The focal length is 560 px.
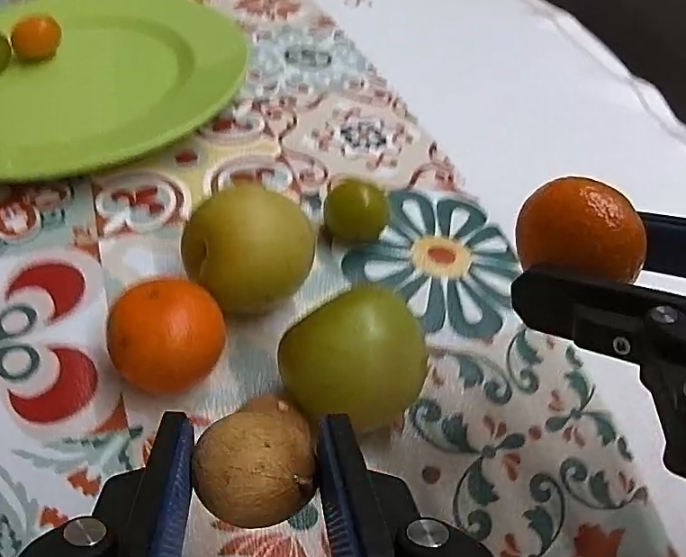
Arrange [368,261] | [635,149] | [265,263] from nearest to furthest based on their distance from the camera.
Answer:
[265,263] → [368,261] → [635,149]

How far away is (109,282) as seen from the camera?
0.700 ft

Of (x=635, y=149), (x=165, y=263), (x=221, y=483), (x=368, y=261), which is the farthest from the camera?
(x=635, y=149)

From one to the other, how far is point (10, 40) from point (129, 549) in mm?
344

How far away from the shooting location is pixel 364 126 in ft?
1.027

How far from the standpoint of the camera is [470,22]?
1.495ft

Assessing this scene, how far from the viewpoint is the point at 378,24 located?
0.411m

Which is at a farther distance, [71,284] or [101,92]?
[101,92]

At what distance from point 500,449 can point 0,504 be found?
182mm

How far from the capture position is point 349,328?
0.553ft

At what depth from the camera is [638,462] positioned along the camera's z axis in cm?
20.7

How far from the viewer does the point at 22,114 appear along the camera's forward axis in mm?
267

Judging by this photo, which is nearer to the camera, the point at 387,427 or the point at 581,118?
the point at 387,427

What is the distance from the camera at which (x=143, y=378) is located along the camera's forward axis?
0.168 meters

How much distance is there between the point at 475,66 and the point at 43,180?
0.316 m

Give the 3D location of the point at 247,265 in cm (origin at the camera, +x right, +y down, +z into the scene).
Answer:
(-3.3, -0.4, 18.8)

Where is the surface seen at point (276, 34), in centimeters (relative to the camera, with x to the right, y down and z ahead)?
(-4.3, -17.6, 37.1)

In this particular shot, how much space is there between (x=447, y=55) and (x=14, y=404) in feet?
1.226

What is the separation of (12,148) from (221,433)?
0.218 metres

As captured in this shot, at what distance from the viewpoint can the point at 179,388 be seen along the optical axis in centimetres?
17.5

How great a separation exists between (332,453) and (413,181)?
205mm

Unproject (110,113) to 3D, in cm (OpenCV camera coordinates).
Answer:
(-12.6, -9.2, 27.6)

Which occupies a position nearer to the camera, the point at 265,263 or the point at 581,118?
the point at 265,263
